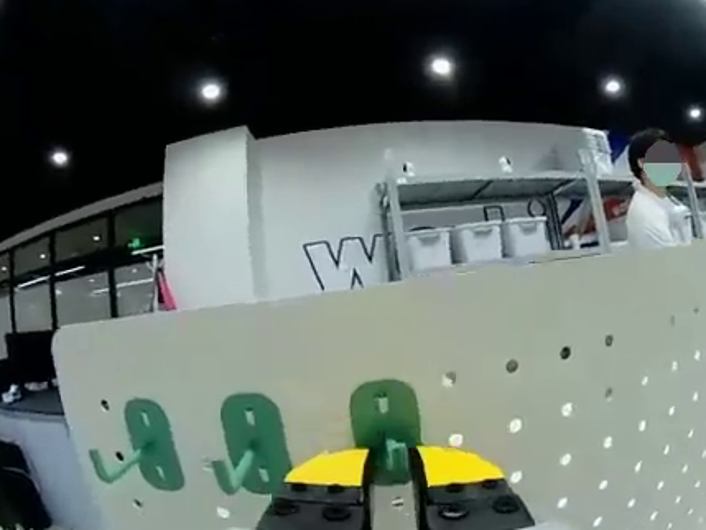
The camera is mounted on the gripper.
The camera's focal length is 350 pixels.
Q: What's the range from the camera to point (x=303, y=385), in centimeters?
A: 12.2 centimeters
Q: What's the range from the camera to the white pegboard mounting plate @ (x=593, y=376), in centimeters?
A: 11.9 centimeters
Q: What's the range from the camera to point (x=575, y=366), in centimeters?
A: 12.0 centimeters
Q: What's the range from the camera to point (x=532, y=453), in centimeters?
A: 11.7 centimeters
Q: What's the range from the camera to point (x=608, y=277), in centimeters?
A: 12.4 centimeters
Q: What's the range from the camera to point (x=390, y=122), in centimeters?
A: 283.2 centimeters
